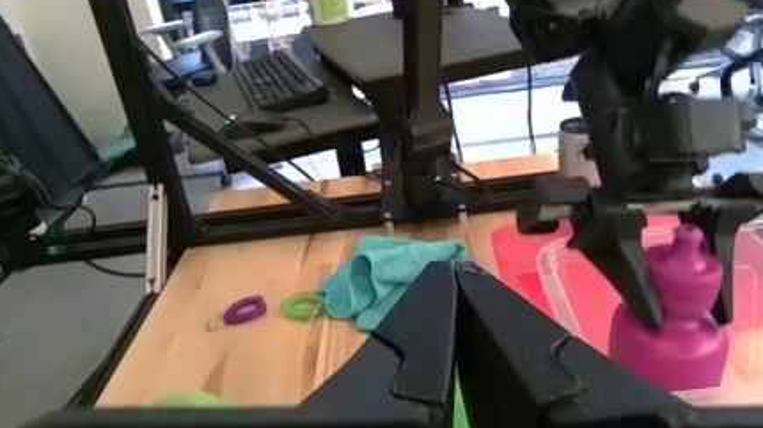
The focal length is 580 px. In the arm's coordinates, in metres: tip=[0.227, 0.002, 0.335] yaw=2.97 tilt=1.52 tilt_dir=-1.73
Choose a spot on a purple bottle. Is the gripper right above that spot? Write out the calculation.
Purple bottle: at (675, 354)
Spot straight below the gripper: below the picture
Gap right in the picture: about 0.129 m
Gap up in the picture: about 0.187 m
Picture right, in the arm's axes = (cos(yaw), sin(yaw)) = (cos(2.97), sin(2.97)) = (-0.985, 0.171)
Picture up, in the arm's axes = (-sin(yaw), cos(yaw)) = (-0.171, -0.985)
Move = gap right * picture right + gap up * picture up = 0.129 * (-0.985, 0.171) + 0.187 * (-0.171, -0.985) = (-0.159, -0.162) m
New position = tip + move = (0.227, 0.002) + (-0.159, -0.162) = (0.068, -0.160) m
Distance to move = sqrt((-0.159)^2 + (-0.162)^2) = 0.227 m
Lined up (within 0.02 m)? 0.227 >= 0.02, so no
